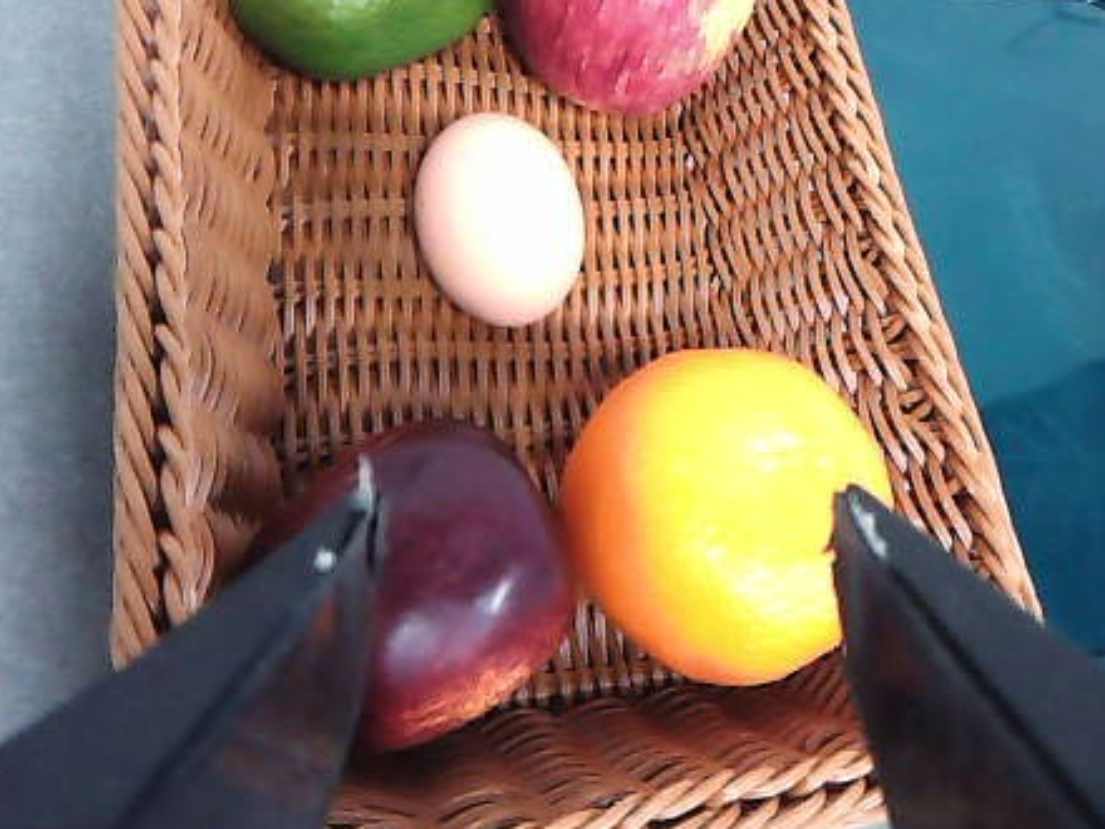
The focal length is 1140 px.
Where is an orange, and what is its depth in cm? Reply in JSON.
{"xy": [724, 518], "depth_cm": 24.7}
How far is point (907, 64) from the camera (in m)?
0.429
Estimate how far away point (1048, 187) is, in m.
0.423
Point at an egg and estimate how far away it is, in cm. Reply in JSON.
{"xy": [503, 219], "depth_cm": 29.0}
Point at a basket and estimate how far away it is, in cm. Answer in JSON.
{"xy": [194, 277], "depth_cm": 24.4}
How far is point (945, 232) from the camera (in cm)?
39.8
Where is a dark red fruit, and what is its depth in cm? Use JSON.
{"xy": [455, 584], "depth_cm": 22.2}
